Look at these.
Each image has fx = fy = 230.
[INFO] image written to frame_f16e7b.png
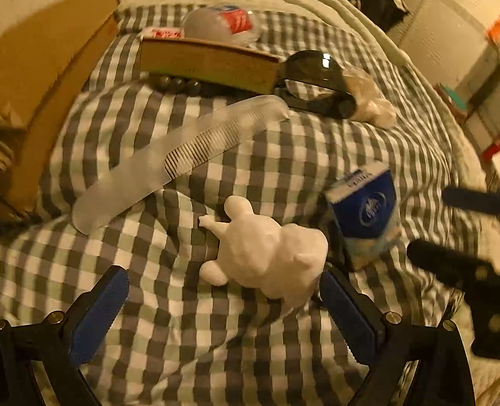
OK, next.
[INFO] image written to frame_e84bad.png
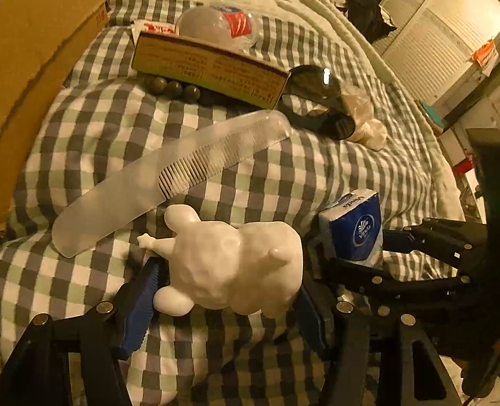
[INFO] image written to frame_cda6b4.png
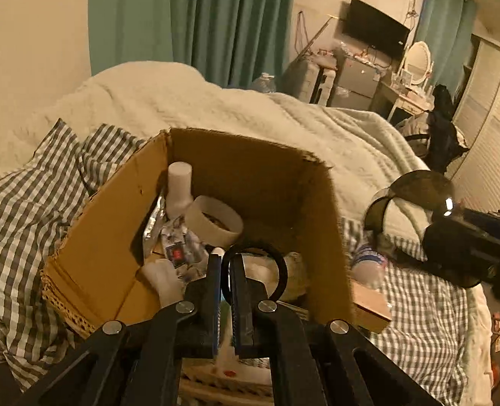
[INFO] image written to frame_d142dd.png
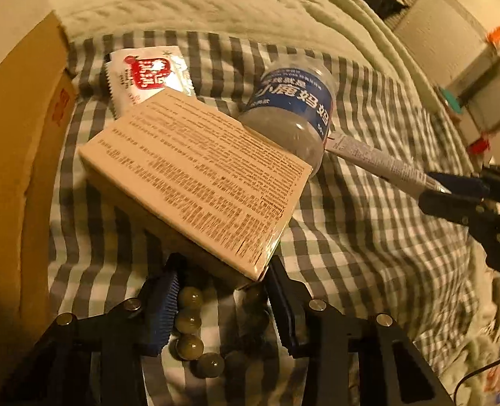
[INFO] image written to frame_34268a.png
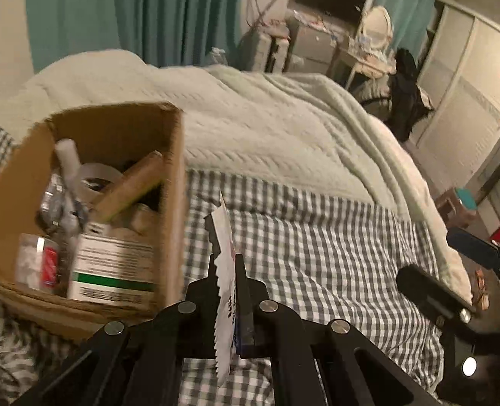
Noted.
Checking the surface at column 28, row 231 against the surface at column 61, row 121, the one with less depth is the surface at column 28, row 231.
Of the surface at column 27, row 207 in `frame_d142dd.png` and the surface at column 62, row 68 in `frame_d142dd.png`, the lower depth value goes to the surface at column 27, row 207 in `frame_d142dd.png`.
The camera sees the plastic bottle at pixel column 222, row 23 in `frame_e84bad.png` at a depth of 16 cm.
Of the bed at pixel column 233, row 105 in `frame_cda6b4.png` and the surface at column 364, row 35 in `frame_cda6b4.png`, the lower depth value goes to the bed at pixel column 233, row 105 in `frame_cda6b4.png`.
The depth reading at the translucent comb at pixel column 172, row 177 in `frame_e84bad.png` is 12 cm.
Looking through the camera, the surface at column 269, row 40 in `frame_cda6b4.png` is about 166 cm away.
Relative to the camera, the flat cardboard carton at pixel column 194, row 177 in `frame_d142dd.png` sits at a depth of 10 cm.
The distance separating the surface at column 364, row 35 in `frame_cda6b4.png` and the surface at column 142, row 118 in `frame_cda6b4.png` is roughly 221 cm.
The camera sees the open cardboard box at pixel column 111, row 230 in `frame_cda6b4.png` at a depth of 20 cm.
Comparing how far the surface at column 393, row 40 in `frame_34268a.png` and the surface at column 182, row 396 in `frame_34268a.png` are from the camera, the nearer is the surface at column 182, row 396 in `frame_34268a.png`.
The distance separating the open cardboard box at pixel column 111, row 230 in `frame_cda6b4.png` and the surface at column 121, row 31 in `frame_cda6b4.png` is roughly 106 cm.
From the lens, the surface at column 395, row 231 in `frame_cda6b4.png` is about 41 cm away.
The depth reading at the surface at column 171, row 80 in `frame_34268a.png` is 56 cm.
